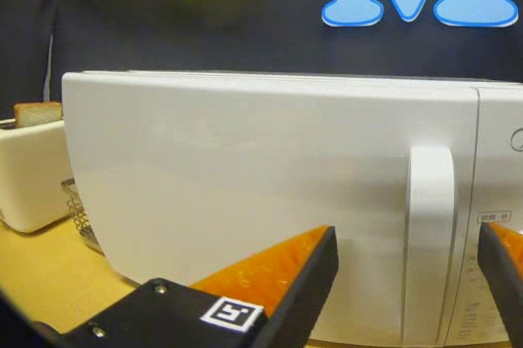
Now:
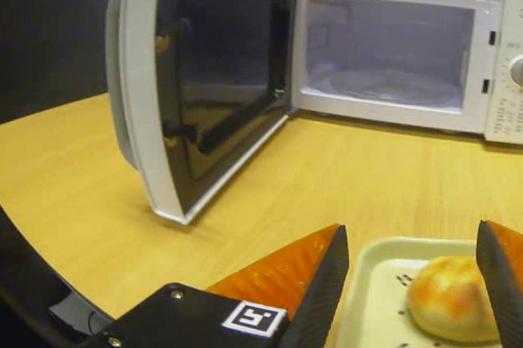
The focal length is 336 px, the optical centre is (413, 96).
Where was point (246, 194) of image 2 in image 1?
out of view
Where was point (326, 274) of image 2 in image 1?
on the gripper
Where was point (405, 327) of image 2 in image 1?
out of view
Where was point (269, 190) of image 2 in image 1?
out of view
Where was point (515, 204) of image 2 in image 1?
out of view
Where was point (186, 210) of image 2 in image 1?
out of view
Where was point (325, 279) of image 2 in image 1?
on the gripper
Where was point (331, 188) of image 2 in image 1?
out of view
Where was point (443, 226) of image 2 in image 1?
out of view
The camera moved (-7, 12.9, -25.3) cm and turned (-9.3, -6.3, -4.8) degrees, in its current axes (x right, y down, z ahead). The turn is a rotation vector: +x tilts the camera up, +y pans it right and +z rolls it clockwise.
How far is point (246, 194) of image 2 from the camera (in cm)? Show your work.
Same point in image 1: out of view, so can't triangulate
Estimated depth ≈ 29.2 cm
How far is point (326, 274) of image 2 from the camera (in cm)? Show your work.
Same point in image 1: it moves with the camera, so can't triangulate
Estimated depth ≈ 9.8 cm
